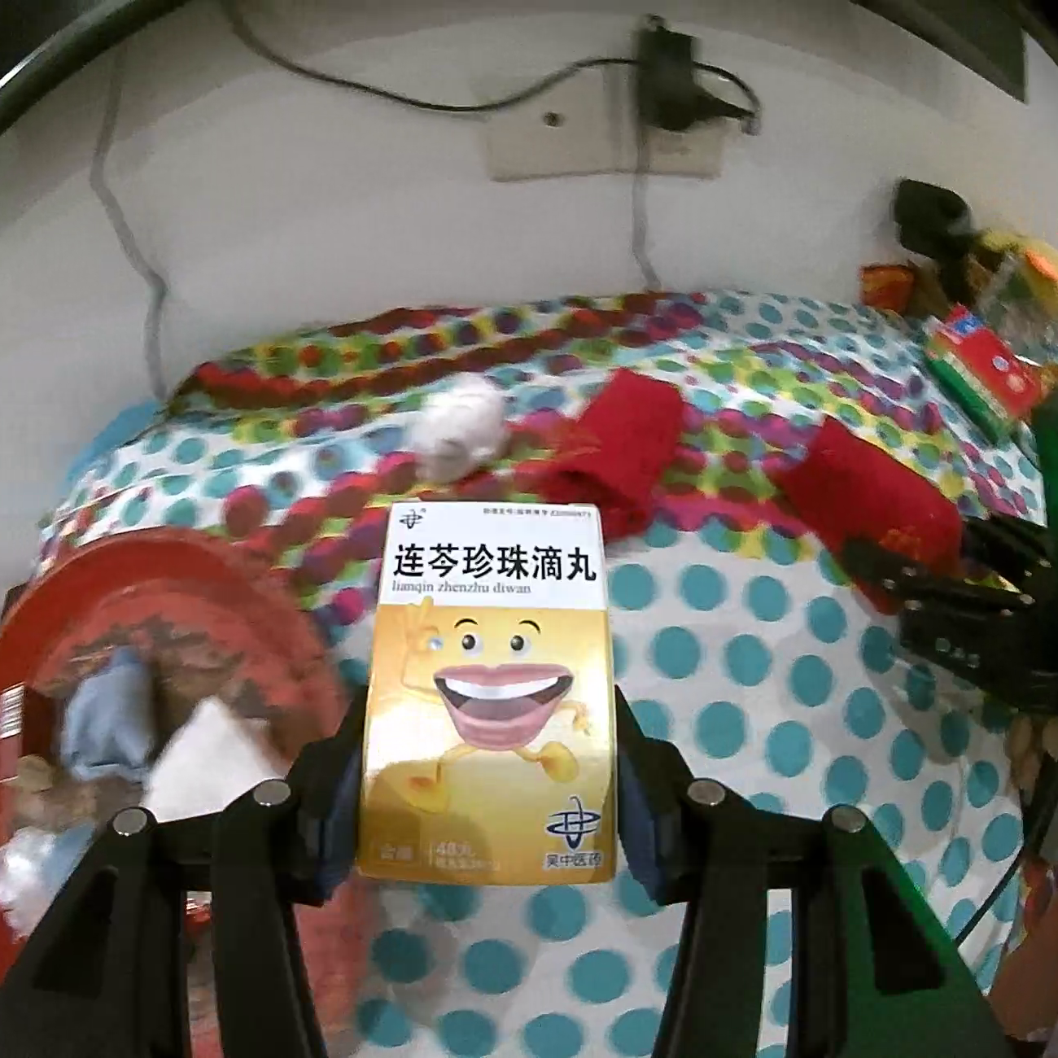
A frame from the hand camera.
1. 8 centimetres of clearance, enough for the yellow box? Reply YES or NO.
YES
